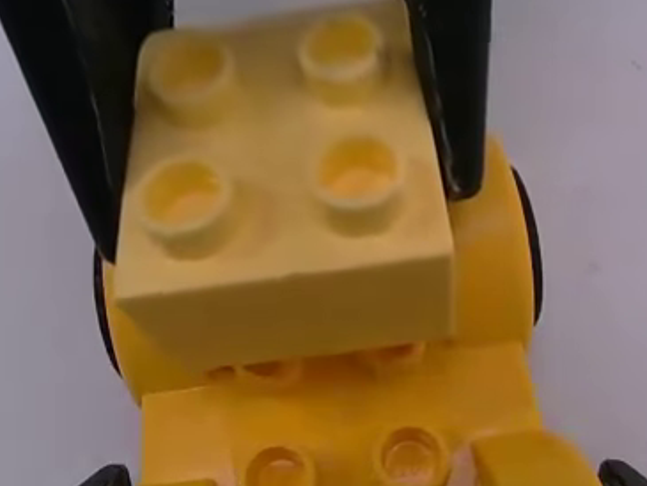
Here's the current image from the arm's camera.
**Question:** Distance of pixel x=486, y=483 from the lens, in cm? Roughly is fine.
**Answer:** Around 8 centimeters.

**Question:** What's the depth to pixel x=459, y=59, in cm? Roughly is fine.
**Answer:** Maybe 7 centimeters.

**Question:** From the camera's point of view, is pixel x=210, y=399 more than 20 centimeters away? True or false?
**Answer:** False

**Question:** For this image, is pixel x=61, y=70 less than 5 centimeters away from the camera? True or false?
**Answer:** False

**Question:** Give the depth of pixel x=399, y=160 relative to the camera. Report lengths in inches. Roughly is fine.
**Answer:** 3 inches or so.

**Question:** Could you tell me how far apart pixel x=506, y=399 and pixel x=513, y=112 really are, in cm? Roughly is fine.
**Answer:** Roughly 7 centimeters in a straight line.

